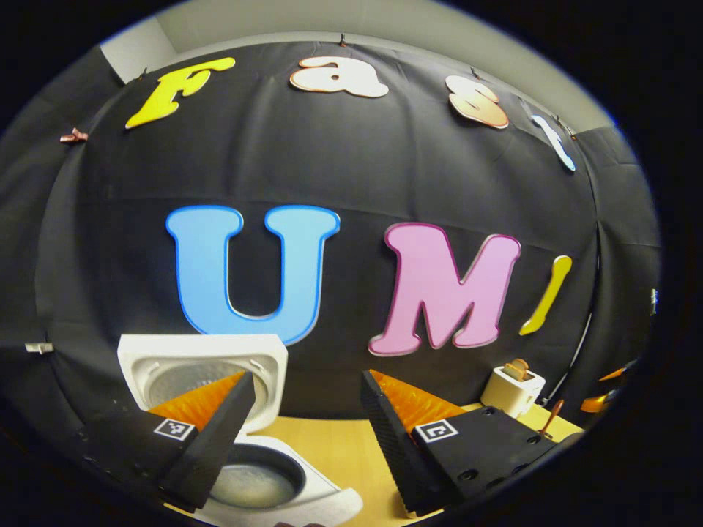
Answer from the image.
Operator: distance from camera to the point at (269, 416)? Round it.
Robot: It's about 32cm away.
Operator: Depth estimate for the point at (207, 258), please. Round it.
Robot: It's 37cm away.
Operator: Determine whether the point at (125, 274) is positioned at a distance of less than 19cm from the camera.
Robot: no
Operator: Give me the depth of the point at (483, 367). Round it.
Robot: 55cm.
Operator: So how far away from us is the point at (497, 278) in this picture? Round it.
Robot: About 48cm.
Operator: what is distance between the point at (497, 278) and the point at (160, 255)
Round it.
Robot: Looks like 74cm.
